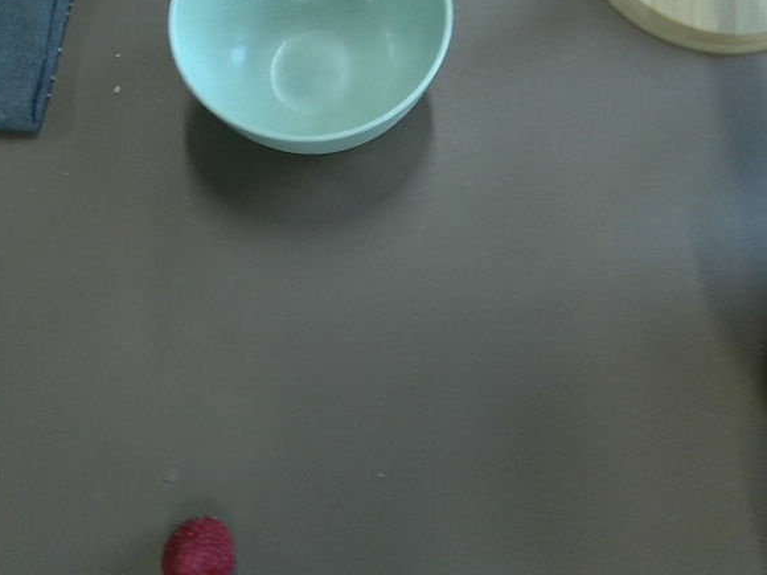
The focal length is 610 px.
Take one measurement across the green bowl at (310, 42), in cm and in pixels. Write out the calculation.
Actual size ≈ 12.8 cm
Edge pixels: (171, 46), (447, 46)
Size in the image = 447 − 171 = 276 px
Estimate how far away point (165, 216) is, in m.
0.33
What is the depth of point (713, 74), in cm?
33.4
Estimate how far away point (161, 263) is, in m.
0.32
